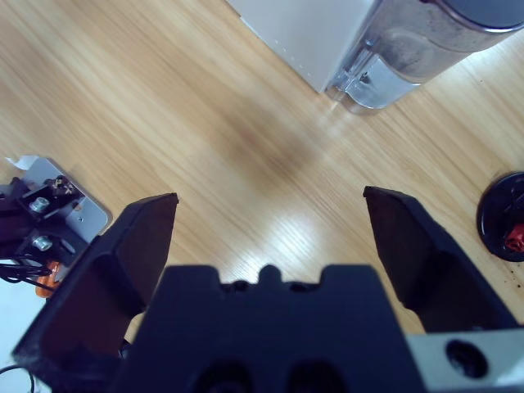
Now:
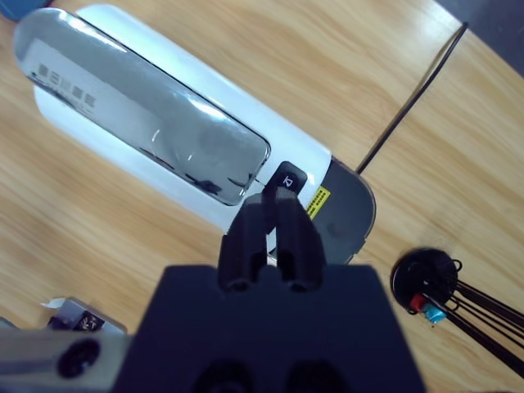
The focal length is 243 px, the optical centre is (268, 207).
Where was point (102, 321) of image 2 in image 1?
[82, 194]
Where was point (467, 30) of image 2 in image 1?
out of view
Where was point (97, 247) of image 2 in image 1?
[96, 92]
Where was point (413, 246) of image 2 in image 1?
[510, 169]
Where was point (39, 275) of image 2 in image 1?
[14, 121]
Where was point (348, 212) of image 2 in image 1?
out of view
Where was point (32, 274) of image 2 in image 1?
[6, 119]
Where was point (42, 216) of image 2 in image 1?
[40, 43]
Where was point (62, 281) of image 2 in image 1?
[41, 133]
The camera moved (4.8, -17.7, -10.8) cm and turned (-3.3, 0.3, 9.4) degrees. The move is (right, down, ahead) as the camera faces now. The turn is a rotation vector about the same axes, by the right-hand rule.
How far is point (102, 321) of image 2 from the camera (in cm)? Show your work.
Match in image 1: (82, 194)
Lens distortion: small
Corrected for the turn = (82, 194) rotated by (3.3, -0.3, -9.4) degrees = (79, 211)
Parallax in y = 211 - 321 = -110 px
Pixels from centre = 211 - 207 = 4 px
Depth = (focal length * move down - pixels from centre * move ahead) / parallax = (243 * (-17.7) - 4 * (-10.8)) / (-110) = (-4301.1 - (-43.2)) / (-110) = -4257.9 / (-110) = 38.7 cm
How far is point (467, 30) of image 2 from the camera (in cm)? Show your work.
Match in image 1: out of view, so can't triangulate
Depth by eye ~ 35.4 cm
